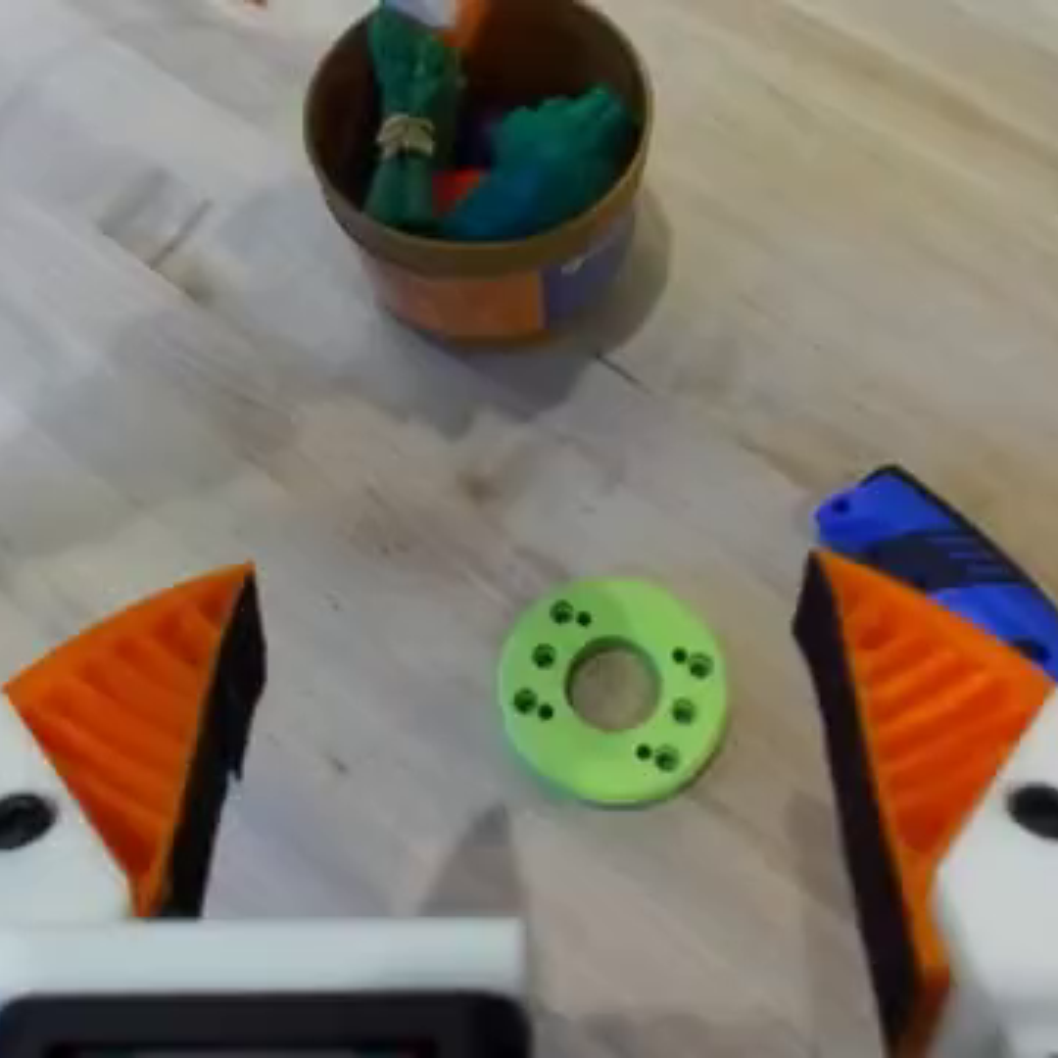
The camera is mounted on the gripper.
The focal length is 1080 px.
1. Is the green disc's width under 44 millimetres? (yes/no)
No
